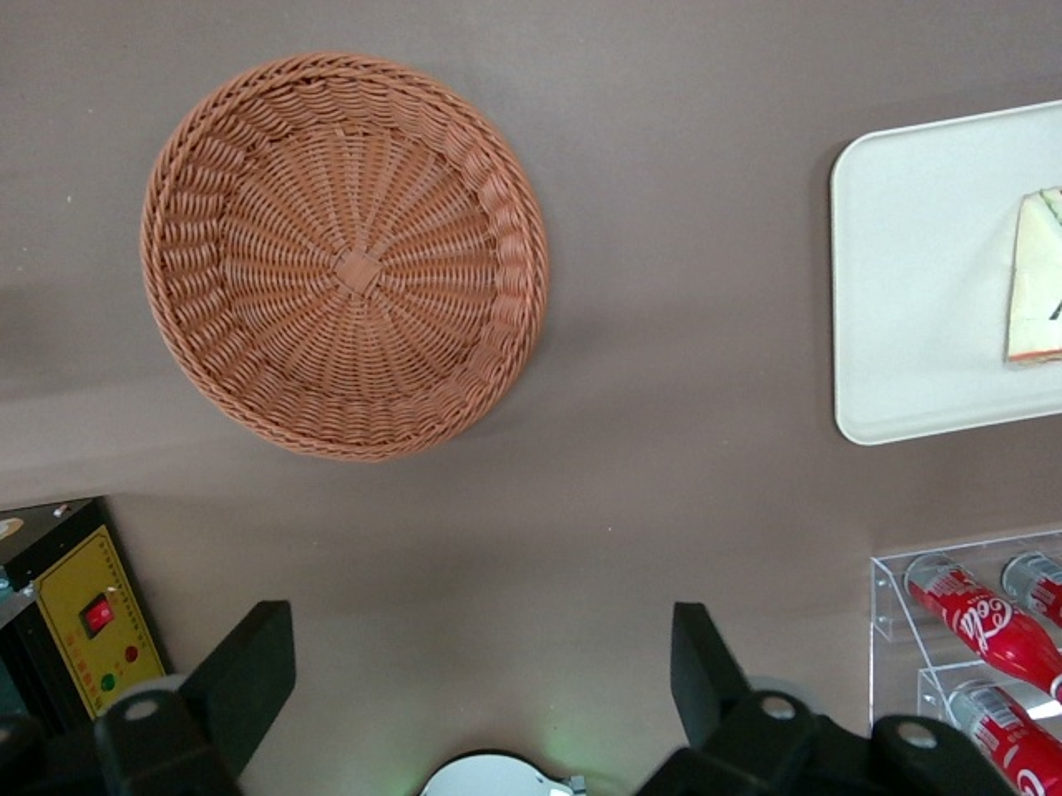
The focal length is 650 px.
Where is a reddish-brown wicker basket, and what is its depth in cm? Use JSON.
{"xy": [344, 239], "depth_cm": 50.9}
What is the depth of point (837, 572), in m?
0.629
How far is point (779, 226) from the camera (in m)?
0.524
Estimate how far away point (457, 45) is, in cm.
47.5
